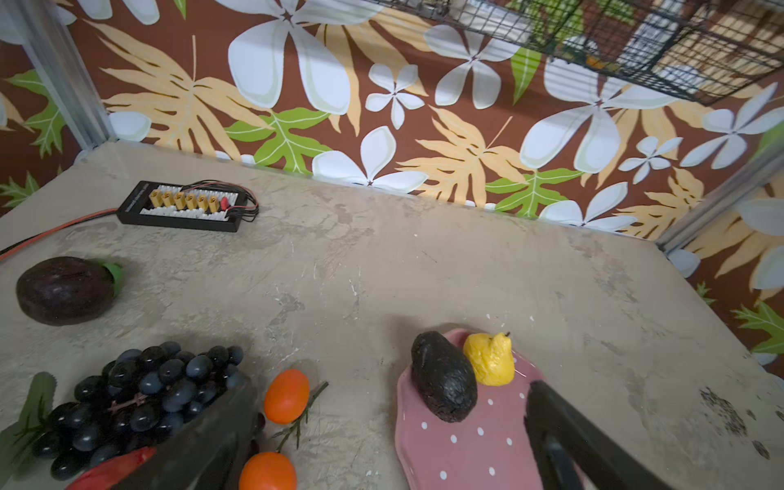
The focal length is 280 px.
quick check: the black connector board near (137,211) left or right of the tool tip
left
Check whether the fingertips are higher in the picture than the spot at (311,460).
yes
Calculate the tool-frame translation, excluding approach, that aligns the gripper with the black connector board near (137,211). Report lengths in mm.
left by 325 mm, then down by 39 mm
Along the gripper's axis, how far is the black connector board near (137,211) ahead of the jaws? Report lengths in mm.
roughly 279 mm
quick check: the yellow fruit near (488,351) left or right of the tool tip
right
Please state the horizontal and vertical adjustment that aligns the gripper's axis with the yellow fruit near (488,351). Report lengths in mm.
right by 107 mm, then down by 140 mm
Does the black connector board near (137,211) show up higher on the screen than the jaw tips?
yes
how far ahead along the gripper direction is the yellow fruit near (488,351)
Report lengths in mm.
roughly 150 mm
